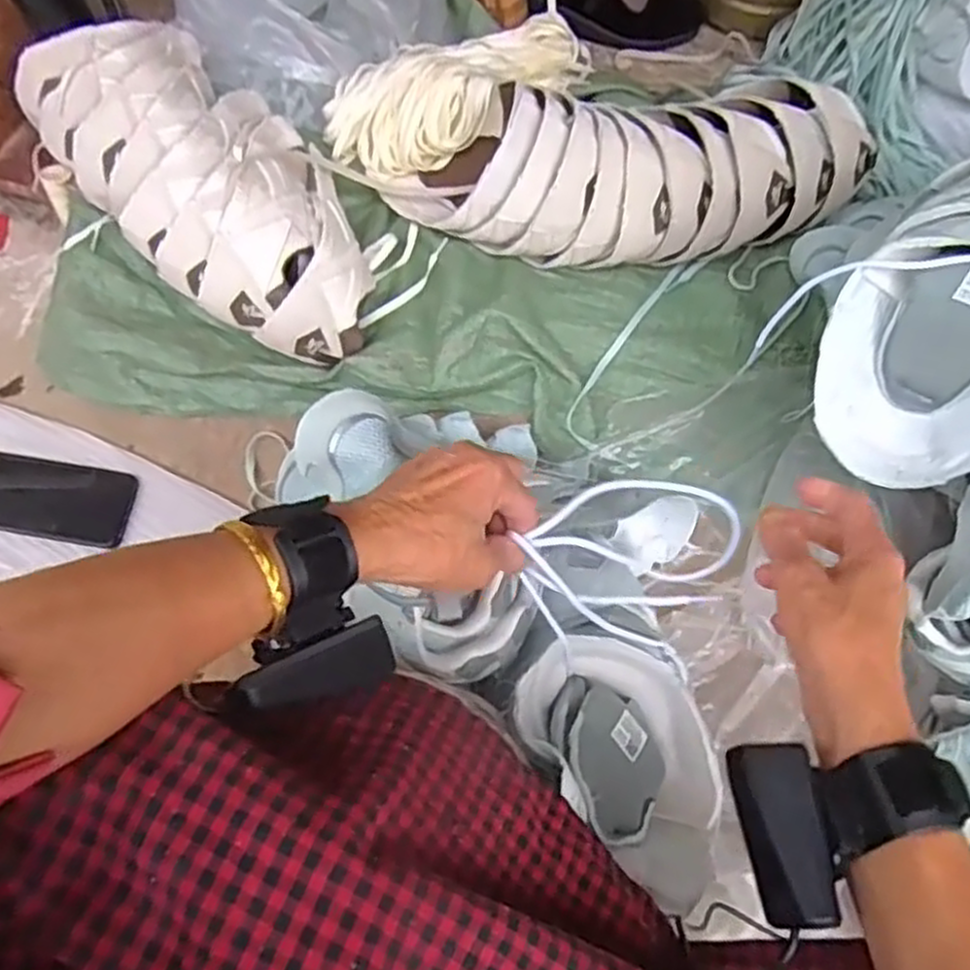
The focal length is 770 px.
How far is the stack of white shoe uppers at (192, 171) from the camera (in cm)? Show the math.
Opposite edges: (44, 39), (355, 348)
Actual span ≈ 41.5 cm
Apparent span = sqrt((355 - 44)^2 + (348 - 39)^2) = 438 px
Depth = focal length * actual span / apparent span = 770 * 41.5 / 438 = 73.0 cm
